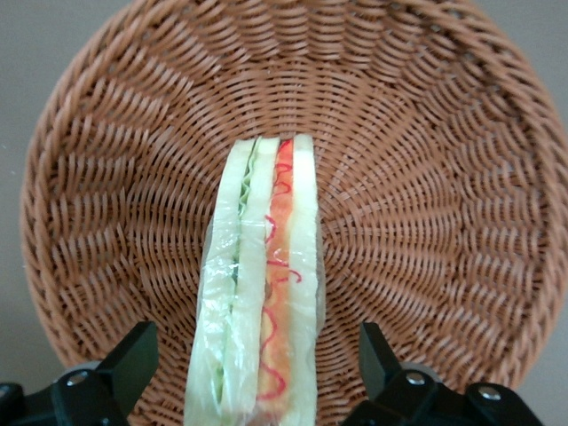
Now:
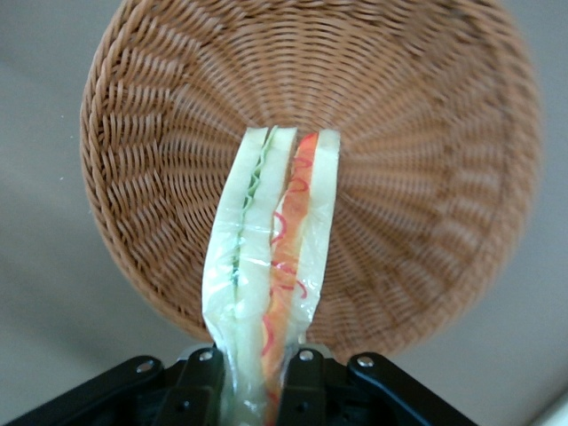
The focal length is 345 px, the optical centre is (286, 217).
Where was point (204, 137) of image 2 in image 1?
[185, 190]
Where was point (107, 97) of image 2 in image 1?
[69, 133]
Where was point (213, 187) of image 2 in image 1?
[190, 249]
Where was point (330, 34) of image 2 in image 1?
[343, 90]
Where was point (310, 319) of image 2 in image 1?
moved
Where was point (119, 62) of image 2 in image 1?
[90, 94]
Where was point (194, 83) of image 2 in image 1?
[180, 127]
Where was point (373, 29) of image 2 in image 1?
[390, 91]
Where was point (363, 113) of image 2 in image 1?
[374, 179]
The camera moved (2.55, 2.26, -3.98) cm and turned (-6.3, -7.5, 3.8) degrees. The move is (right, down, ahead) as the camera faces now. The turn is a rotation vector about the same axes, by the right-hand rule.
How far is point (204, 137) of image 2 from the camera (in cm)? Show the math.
Match in image 1: (185, 190)
Lens distortion: small
Corrected for the turn = (185, 190) rotated by (6.3, 7.5, -3.8) degrees = (229, 158)
Shift in x = 229 - 204 = 25 px
Pixels from centre = 229 - 286 = -57 px
Depth = (focal length * move right - pixels from centre * move ahead) / shift = (345 * 2.55 - (-57) * (-3.98)) / 25 = (879.75 - 226.86) / 25 = 652.89 / 25 = 26.1 cm
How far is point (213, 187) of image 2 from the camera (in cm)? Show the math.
Match in image 1: (190, 249)
Lens distortion: small
Corrected for the turn = (190, 249) rotated by (6.3, 7.5, -3.8) degrees = (239, 215)
Shift in y = 215 - 187 = 28 px
Pixels from centre = 215 - 217 = -2 px
Depth = (focal length * move down - pixels from centre * move ahead) / shift = (345 * 2.26 - (-2) * (-3.98)) / 28 = (779.7 - 7.96) / 28 = 771.74 / 28 = 27.6 cm
